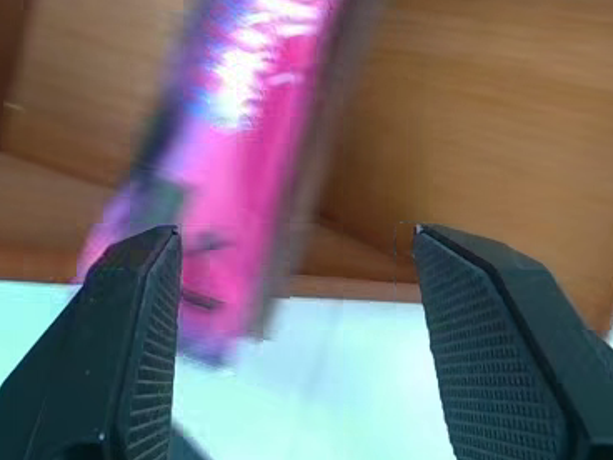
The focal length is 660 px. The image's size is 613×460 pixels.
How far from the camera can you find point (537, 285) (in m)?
0.08

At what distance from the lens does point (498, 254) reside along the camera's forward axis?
3.50 inches

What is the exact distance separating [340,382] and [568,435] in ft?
1.11

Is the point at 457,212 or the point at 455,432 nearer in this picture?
the point at 455,432

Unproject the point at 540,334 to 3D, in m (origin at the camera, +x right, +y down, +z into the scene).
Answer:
(0.025, 0.011, 0.073)

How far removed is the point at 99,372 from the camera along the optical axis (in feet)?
0.22

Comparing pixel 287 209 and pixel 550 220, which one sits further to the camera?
pixel 550 220

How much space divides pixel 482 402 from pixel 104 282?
0.05 metres

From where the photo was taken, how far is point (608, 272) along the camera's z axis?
0.29 metres

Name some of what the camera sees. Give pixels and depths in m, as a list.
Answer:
- book (272, 47): 0.145 m

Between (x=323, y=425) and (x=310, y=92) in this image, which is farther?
(x=323, y=425)

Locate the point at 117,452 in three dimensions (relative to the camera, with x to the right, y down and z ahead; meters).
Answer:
(-0.018, 0.021, 0.062)

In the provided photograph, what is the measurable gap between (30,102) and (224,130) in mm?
169

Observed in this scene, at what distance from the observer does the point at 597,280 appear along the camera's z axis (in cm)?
29.4

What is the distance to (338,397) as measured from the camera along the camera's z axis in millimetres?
396

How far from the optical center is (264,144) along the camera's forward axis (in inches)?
5.78

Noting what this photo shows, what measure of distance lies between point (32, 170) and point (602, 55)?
0.25m

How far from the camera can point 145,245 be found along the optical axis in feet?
0.32
